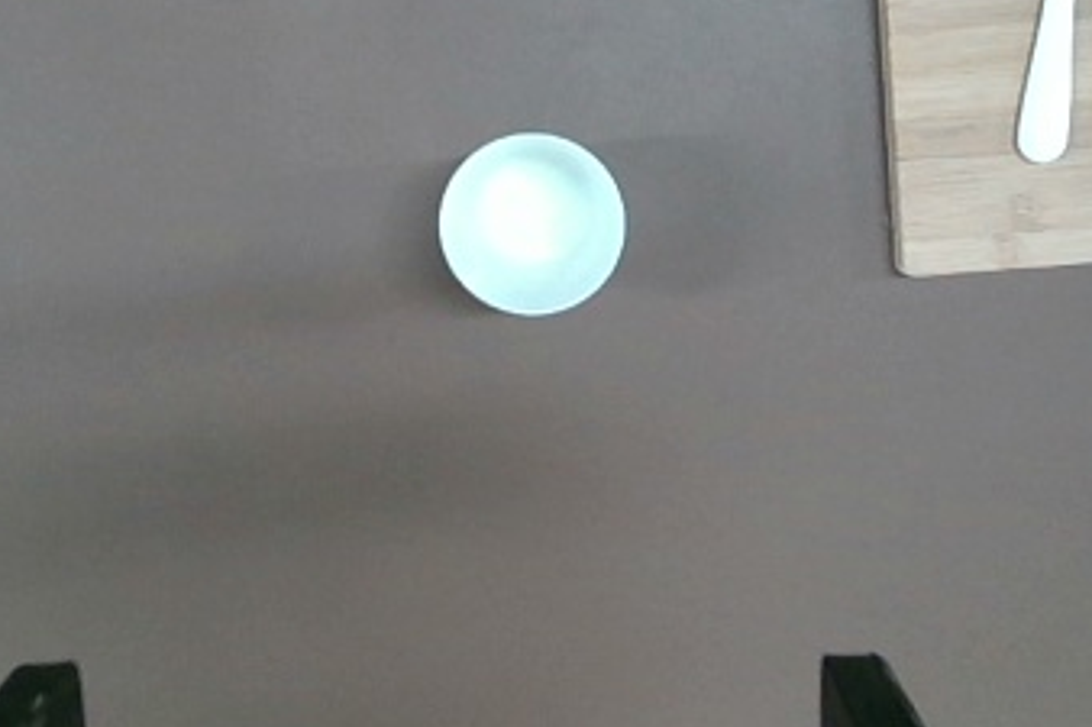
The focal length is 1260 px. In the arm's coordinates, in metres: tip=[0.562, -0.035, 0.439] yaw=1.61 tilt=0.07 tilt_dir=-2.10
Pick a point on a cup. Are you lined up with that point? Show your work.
Cup: pixel (531, 224)
Where the gripper would land: (551, 292)
Gap right in the picture ≈ -0.010 m
Gap up in the picture ≈ 0.026 m
Picture right, in the arm's axes = (cos(yaw), sin(yaw)) = (cos(1.61), sin(1.61)) = (-0.039, 0.999)
Picture up, in the arm's axes = (-sin(yaw), cos(yaw)) = (-0.999, -0.039)
Move = gap right × picture right + gap up × picture up = -0.010 × (-0.039, 0.999) + 0.026 × (-0.999, -0.039) = (-0.026, -0.011) m
Goal = tip + move = (0.562, -0.035) + (-0.026, -0.011) = (0.536, -0.046) m
Length of the move = √((-0.026)² + (-0.011)²) = 0.028 m
Lined up (within 0.02 m)? 0.028 ≥ 0.02, so no
